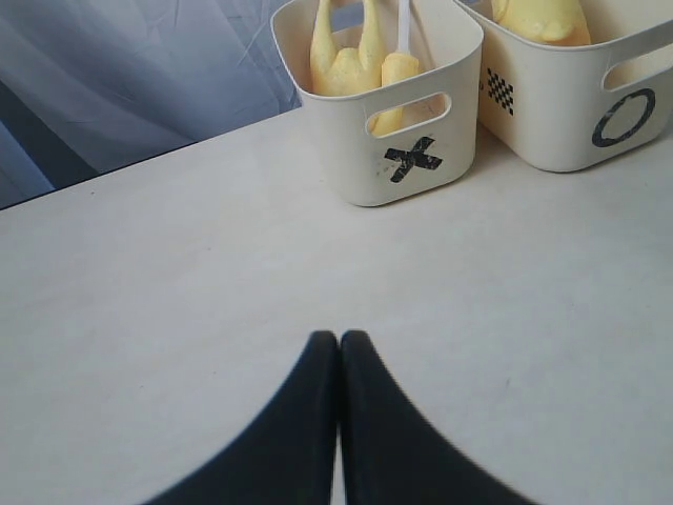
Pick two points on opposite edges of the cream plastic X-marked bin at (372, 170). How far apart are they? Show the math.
True span ≈ 16.1 cm
Edges: (303, 103), (476, 103)
Apparent span = 476 − 303 = 173 px
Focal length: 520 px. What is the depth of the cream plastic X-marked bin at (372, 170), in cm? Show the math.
Distance = focal length × true span / apparent span = 520 × 16.1 / 173 = 48.4 cm
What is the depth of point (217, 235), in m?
0.566
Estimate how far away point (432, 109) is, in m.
0.589
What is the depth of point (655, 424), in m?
0.346
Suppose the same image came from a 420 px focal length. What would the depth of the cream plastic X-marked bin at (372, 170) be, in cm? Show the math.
Distance = focal length × true span / apparent span = 420 × 16.1 / 173 = 39.1 cm
